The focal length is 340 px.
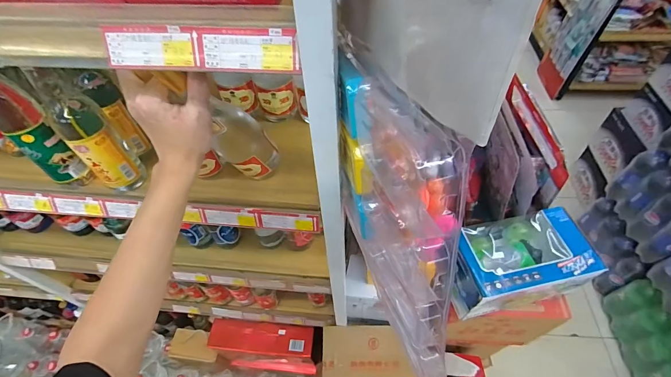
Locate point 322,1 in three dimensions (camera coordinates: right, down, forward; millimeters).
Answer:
(-10, -143, 256)

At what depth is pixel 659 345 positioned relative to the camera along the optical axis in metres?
1.301

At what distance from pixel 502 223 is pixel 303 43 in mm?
718

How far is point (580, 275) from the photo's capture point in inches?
27.82

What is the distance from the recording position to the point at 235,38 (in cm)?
30.6

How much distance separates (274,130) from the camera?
710mm

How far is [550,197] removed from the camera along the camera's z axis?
0.779 metres

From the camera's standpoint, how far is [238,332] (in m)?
1.140

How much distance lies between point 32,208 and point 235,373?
3.377 ft

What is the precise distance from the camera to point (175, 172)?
1.312ft

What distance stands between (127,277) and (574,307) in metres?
1.937

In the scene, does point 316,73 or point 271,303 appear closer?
point 316,73

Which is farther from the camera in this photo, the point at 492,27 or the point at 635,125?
the point at 635,125

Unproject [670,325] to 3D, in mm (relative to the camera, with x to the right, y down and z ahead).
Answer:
(1305, 533, 1307)

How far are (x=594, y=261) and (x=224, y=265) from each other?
0.840 m

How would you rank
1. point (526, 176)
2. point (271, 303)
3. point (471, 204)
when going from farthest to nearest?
point (271, 303)
point (471, 204)
point (526, 176)

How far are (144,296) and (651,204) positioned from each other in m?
1.814

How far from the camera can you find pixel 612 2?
199.9cm

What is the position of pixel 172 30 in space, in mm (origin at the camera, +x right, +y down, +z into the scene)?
(-151, -146, 310)

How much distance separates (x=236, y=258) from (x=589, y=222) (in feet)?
5.786

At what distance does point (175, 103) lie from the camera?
389mm

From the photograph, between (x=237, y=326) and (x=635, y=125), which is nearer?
(x=237, y=326)

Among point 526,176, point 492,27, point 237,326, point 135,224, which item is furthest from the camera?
point 237,326
